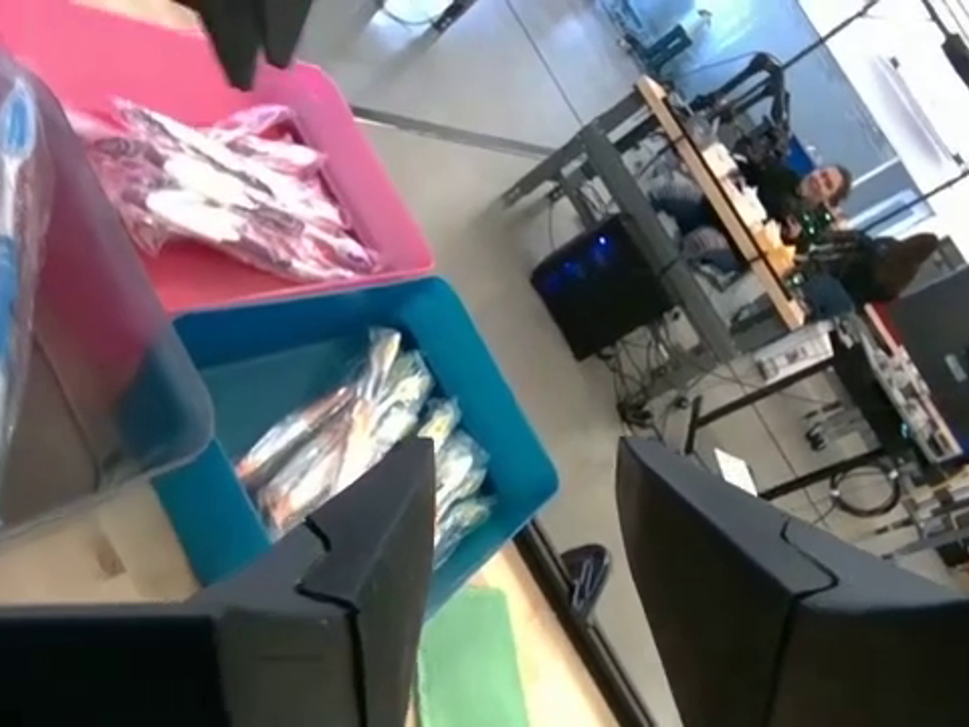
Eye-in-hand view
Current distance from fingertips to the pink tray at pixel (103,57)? It's 15.5 inches.
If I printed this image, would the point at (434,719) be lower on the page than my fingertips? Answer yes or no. Yes.
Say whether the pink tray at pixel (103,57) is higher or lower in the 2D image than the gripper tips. The pink tray at pixel (103,57) is higher in the 2D image.
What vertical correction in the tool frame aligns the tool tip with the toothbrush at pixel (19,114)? The gripper should go 2.2 inches up.
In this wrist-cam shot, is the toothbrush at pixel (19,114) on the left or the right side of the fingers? The toothbrush at pixel (19,114)? left.
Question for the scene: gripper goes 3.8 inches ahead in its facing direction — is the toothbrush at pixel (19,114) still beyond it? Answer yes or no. yes
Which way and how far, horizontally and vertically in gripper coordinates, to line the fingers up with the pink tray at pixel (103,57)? The gripper should go 8.9 inches left and 3.4 inches up.
